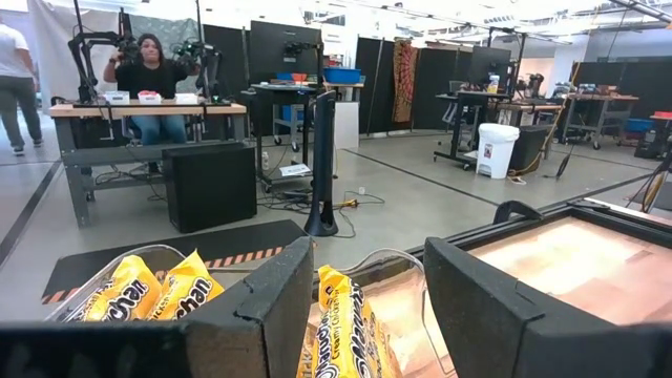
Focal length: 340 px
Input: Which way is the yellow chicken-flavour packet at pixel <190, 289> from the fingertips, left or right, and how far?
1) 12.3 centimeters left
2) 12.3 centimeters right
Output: 1) 12.3 centimeters left
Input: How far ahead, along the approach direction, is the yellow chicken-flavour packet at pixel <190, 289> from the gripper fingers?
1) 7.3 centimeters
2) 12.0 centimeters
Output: 2) 12.0 centimeters
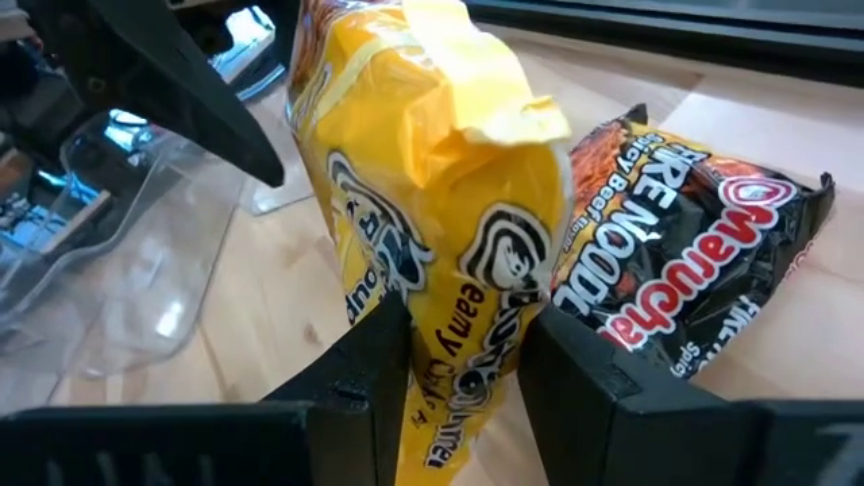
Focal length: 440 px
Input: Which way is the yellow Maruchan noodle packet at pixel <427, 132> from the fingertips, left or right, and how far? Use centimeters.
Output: 1.1 centimeters left
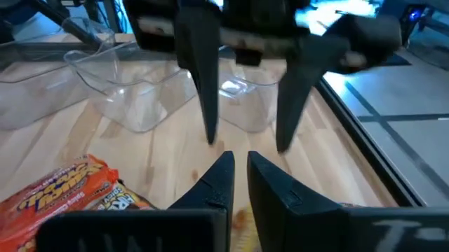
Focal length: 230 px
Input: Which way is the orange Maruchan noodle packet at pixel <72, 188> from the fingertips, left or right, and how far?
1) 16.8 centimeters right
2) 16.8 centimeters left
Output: 2) 16.8 centimeters left
